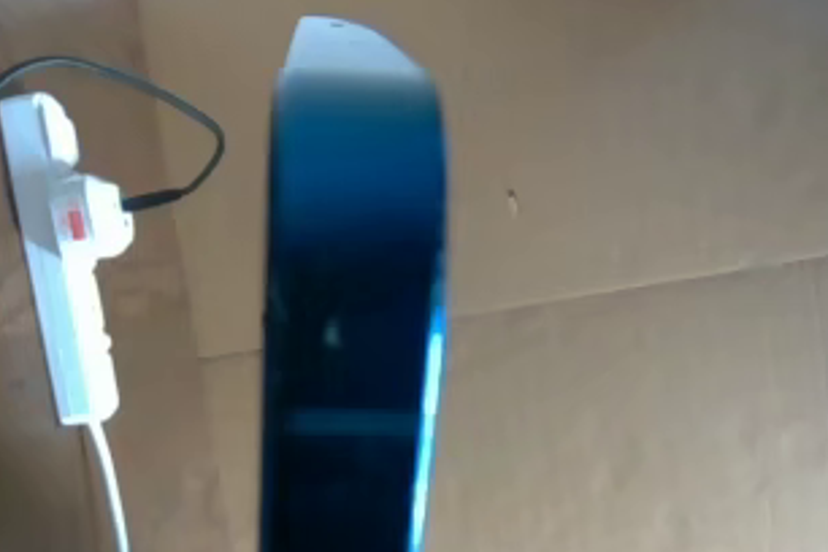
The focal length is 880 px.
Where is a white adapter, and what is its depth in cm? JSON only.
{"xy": [74, 223], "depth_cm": 53.1}
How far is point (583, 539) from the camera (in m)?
0.96
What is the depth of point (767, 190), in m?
0.88
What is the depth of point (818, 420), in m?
0.90
